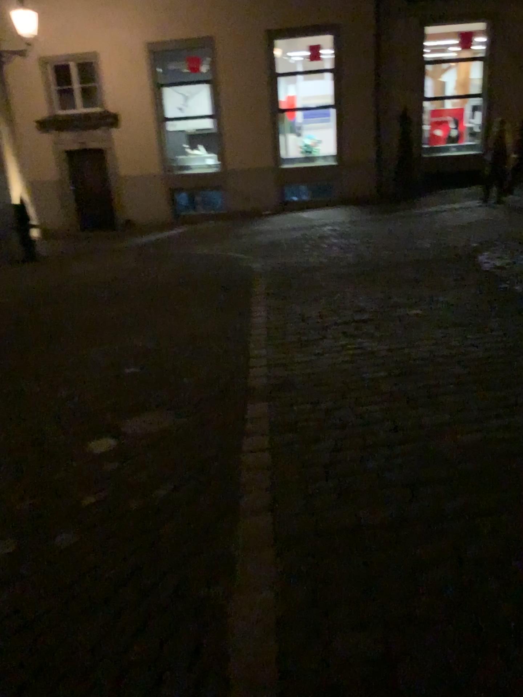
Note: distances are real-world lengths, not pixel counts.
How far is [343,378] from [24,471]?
194 centimetres

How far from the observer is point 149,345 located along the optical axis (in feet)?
15.9

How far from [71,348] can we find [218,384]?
1.69 m

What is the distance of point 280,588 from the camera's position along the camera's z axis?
198cm

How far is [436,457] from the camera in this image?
8.74ft

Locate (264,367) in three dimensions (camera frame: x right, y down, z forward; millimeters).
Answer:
(28, 188, 4102)

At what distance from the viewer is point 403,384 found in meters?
3.53

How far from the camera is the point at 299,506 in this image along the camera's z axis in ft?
7.97

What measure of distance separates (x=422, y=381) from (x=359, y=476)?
1.13m

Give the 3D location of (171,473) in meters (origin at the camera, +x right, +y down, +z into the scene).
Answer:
(-0.43, 0.64, 2.81)

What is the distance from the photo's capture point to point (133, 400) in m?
3.75

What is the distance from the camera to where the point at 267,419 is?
10.8 ft

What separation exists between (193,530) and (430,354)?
224 cm

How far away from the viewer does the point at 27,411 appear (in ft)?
12.1

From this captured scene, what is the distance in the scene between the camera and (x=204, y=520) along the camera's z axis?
242cm

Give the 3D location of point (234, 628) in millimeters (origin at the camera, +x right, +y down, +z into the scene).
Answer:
(-82, 910, 1838)
